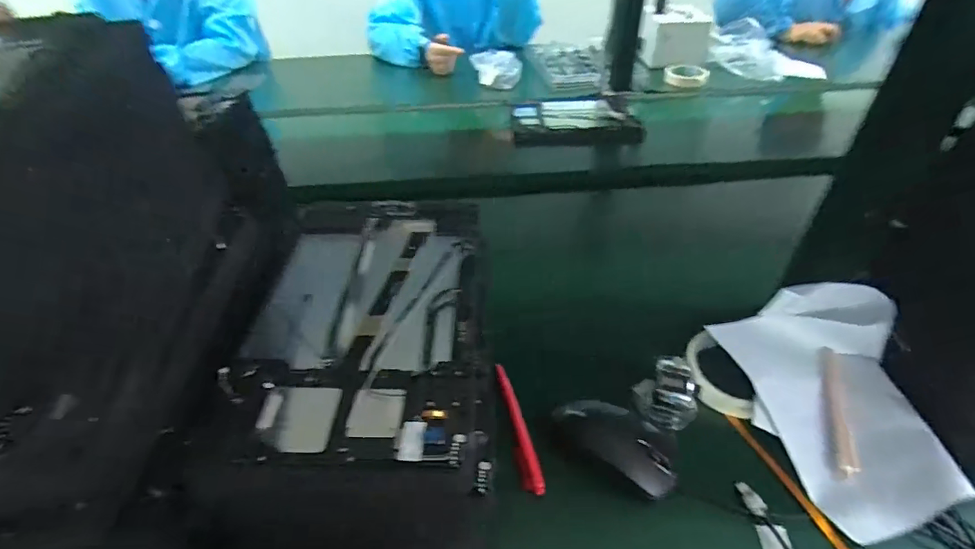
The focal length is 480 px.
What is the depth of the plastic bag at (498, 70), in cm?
109.4
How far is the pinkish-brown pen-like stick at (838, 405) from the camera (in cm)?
44.6
